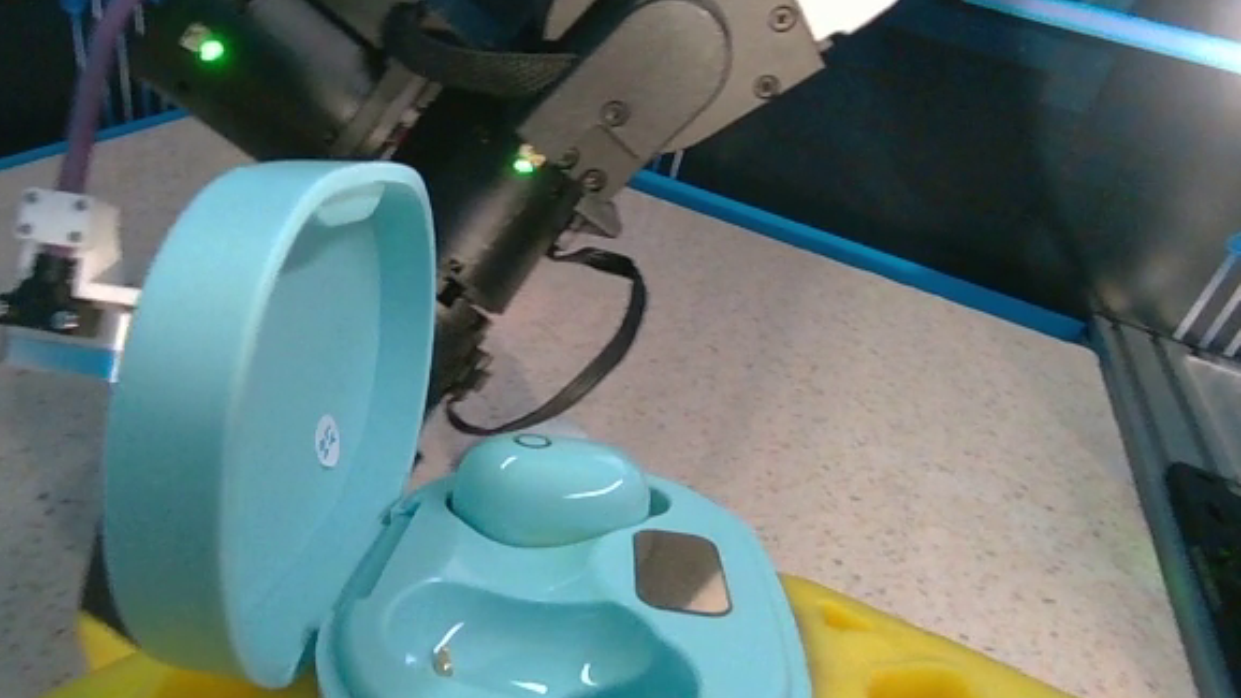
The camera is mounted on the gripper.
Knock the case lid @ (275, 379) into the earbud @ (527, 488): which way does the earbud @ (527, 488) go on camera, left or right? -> right
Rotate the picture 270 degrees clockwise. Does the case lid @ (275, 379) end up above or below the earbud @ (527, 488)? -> below
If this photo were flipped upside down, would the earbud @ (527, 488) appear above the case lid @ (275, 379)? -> yes
